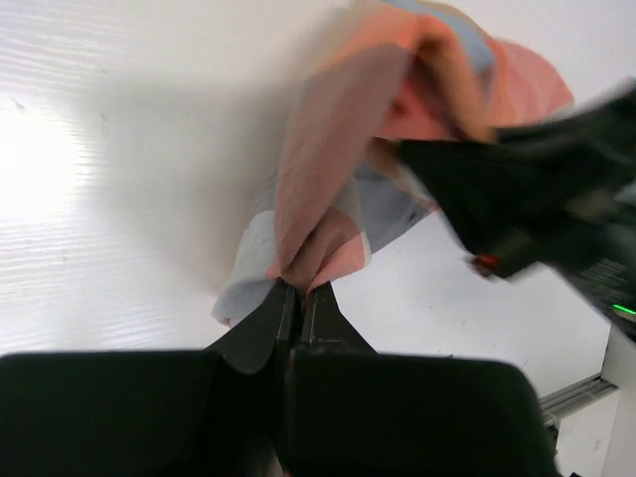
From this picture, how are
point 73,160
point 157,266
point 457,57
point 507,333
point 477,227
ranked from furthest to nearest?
point 507,333
point 157,266
point 73,160
point 477,227
point 457,57

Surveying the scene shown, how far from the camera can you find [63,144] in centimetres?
24.3

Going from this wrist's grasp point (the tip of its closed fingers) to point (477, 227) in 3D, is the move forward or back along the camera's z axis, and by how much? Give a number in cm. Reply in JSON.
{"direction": "forward", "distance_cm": 7.5}

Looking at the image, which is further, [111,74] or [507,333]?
[507,333]

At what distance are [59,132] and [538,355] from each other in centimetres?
62.7

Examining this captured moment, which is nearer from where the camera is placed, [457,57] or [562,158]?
[562,158]

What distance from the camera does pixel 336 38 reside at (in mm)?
308

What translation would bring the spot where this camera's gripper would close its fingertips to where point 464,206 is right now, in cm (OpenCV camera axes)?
(9.2, -3.8, 7.9)

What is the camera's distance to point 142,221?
272 millimetres

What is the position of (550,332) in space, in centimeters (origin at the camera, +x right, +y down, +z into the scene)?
(34.0, 13.2, 56.7)

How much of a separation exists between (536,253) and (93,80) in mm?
272

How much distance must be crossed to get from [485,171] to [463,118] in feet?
0.106

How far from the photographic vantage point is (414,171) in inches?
9.75

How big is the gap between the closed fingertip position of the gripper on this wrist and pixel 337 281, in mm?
213

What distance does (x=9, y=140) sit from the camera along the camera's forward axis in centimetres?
23.0

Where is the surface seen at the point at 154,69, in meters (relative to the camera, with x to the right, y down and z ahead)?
(-0.107, -0.114, 0.254)

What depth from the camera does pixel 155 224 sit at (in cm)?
27.7

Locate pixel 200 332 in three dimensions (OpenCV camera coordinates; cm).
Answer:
(-9.3, 7.1, 30.8)

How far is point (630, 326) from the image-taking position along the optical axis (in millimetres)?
177

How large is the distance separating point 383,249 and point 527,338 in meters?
0.309

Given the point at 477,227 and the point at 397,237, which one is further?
the point at 397,237

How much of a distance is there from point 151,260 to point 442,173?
20.8 centimetres

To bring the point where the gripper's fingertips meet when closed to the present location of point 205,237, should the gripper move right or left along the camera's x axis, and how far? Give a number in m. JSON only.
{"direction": "left", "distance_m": 0.080}

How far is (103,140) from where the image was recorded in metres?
0.251

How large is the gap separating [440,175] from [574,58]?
36.3cm

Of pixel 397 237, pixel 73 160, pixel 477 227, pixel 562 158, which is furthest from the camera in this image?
pixel 397 237

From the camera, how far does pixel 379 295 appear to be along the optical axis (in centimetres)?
39.3
